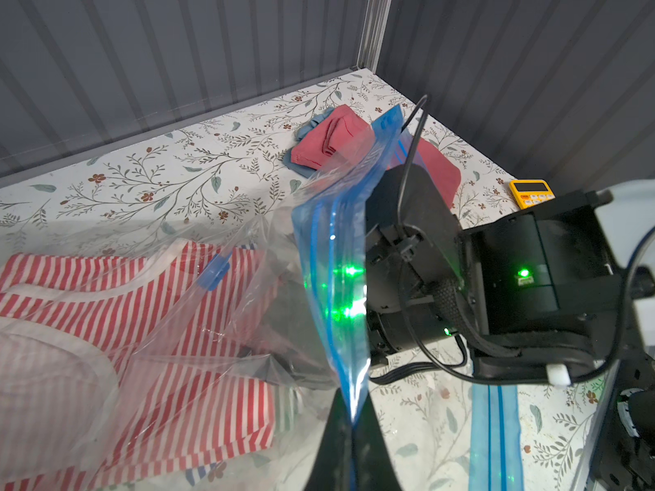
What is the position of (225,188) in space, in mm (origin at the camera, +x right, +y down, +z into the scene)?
(-152, -81, 435)

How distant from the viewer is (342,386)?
8.1 cm

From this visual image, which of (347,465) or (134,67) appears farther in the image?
(134,67)

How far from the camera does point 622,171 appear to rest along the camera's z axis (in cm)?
43.6

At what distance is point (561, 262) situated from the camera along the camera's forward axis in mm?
130

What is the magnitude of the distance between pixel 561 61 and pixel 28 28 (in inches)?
29.63

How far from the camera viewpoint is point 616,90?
0.399 meters

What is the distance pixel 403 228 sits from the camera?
11.5 centimetres

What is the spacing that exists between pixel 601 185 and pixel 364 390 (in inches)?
25.34

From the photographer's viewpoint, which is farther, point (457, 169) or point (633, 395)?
point (457, 169)

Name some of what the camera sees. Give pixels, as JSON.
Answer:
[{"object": "vacuum bag", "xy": [272, 255]}]

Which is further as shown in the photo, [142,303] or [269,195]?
[269,195]

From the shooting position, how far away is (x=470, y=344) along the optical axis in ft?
0.471

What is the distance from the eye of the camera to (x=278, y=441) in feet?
0.908

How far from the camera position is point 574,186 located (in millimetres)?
497

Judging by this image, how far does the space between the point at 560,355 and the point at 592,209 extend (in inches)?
2.88

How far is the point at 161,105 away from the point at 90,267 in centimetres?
29.7

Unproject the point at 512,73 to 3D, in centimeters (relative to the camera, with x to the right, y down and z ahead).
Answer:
(35.4, -30.7, 49.6)
